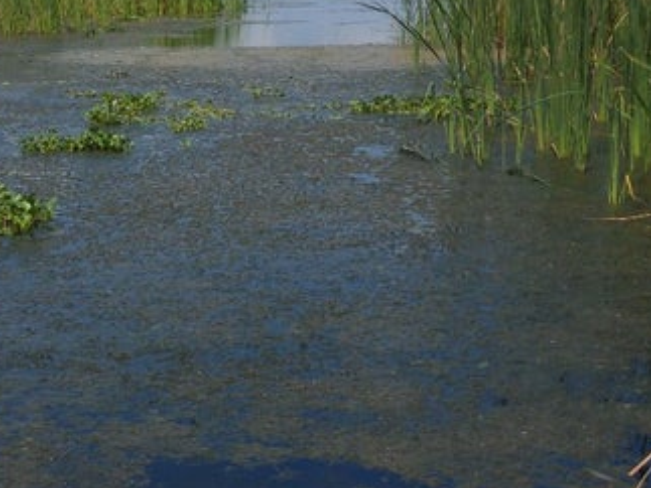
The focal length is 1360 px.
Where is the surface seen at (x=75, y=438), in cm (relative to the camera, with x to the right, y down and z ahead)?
(-50, 39, 269)

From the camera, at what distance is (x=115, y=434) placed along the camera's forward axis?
107 inches

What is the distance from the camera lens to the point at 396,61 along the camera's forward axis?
9588mm

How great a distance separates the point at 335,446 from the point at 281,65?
278 inches

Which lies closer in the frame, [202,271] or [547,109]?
[202,271]

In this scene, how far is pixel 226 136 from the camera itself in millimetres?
6509

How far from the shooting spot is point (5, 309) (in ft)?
12.0

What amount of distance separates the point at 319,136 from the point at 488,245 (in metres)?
2.23

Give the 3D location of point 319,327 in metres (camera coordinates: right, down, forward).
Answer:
(-0.02, 0.21, 3.48)

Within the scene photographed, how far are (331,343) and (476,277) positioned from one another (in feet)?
2.53

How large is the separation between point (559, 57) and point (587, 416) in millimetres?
2673

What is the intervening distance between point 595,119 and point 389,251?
2.58 meters

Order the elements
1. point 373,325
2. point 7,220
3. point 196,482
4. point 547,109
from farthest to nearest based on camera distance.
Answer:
point 547,109 → point 7,220 → point 373,325 → point 196,482

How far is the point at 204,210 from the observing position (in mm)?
4869

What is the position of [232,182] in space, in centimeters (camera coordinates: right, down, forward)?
(-37, -24, 539)

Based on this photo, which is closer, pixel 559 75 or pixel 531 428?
pixel 531 428

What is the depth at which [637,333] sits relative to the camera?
3.40 meters

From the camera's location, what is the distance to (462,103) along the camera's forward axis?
5.58 meters

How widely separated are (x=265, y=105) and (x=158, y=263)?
3.48 m

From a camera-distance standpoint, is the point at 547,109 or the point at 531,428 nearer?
the point at 531,428

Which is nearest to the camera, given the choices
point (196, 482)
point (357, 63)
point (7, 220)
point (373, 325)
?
point (196, 482)

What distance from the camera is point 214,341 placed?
11.0ft

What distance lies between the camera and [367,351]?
3.27 m
